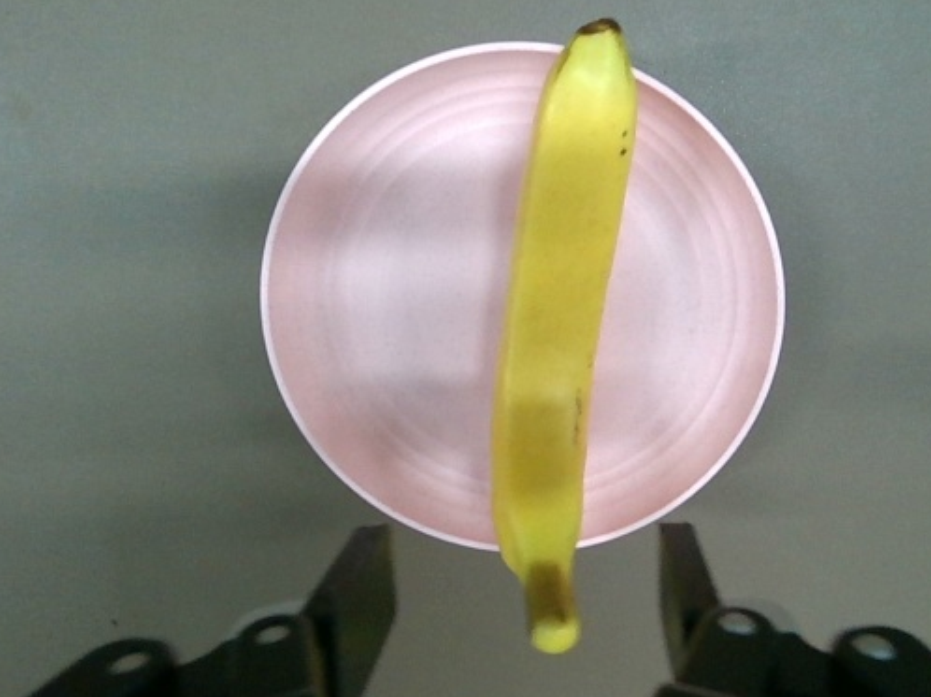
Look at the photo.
Give the straight-line distance between the pink plate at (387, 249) and the tool tip. (in cm) 16.3
